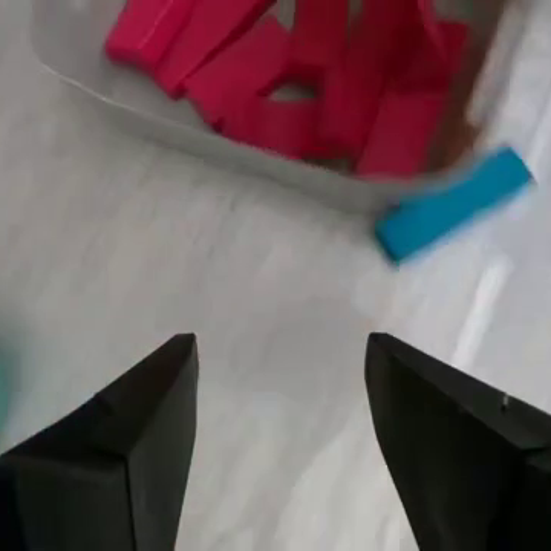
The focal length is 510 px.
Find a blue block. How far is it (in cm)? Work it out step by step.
Position in the image: (456, 202)
Edges: (382, 244), (522, 163)
Size in the image = √((522 − 382)² + (244 − 163)²) = 162 px
True size ≈ 7.6 cm
Depth = focal length × true size / size in the image = 510 × 7.6 / 162 = 23.9 cm
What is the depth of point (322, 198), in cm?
26.5
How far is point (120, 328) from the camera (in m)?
0.283
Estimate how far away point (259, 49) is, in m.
0.262
